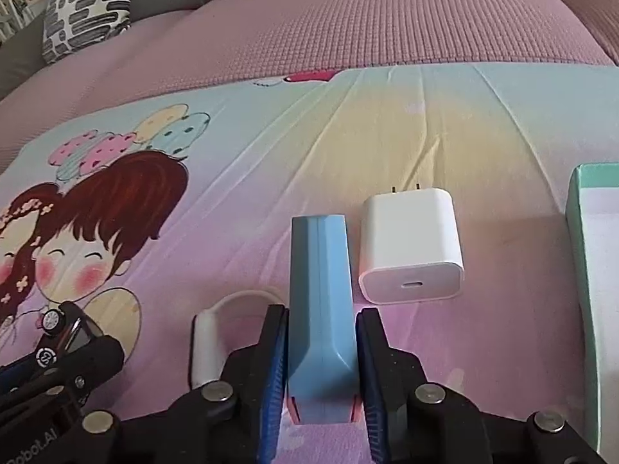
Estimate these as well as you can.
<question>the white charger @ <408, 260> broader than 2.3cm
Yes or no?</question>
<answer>yes</answer>
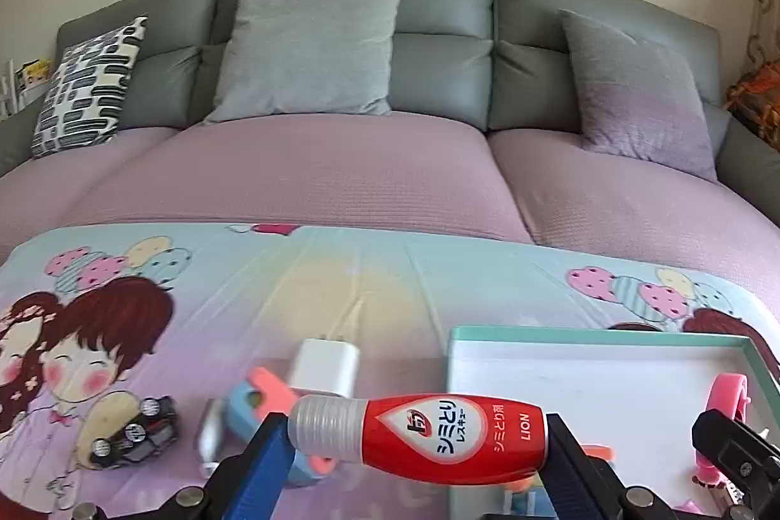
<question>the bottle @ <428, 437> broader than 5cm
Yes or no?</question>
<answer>no</answer>
